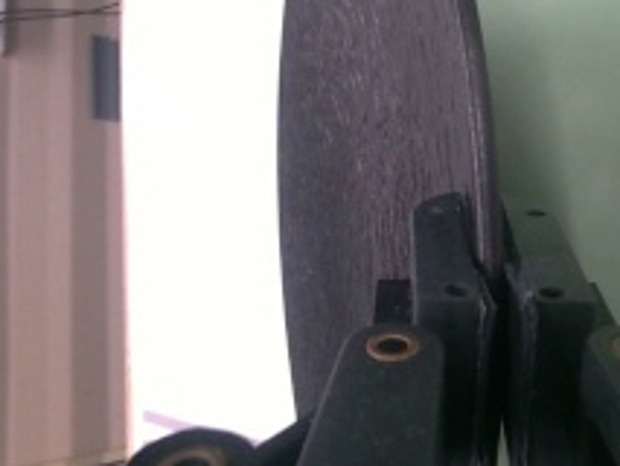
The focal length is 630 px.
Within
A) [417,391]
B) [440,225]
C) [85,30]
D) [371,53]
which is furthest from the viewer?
[85,30]

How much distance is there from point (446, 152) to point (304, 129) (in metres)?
0.118

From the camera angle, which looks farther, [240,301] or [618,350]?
[240,301]

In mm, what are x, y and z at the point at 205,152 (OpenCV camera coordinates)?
(-67, -53, 431)

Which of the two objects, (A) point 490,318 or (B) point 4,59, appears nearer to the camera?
(A) point 490,318

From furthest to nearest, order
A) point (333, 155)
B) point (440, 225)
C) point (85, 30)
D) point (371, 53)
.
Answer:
point (85, 30) → point (333, 155) → point (371, 53) → point (440, 225)

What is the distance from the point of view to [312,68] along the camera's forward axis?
0.699ft

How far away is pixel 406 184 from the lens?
0.154 m

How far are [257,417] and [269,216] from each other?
0.359 feet

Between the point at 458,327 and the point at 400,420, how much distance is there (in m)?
0.020

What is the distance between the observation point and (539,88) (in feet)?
0.606

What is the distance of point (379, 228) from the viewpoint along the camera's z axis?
175 mm

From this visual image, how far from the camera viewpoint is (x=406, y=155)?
15.1 cm

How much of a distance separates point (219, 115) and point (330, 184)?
22.0cm

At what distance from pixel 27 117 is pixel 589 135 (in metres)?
1.606

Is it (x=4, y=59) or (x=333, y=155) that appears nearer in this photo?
(x=333, y=155)

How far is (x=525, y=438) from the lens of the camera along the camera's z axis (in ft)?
0.250

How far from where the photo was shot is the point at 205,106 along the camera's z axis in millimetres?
433

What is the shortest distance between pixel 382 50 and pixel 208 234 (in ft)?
0.920

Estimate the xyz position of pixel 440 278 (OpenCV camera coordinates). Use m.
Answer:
(0.017, 0.006, 0.082)

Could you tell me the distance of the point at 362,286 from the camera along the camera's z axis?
19.0 centimetres

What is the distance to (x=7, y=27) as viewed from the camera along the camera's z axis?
5.183ft

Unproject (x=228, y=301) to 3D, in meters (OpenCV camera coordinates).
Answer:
(-0.047, 0.041, 0.392)
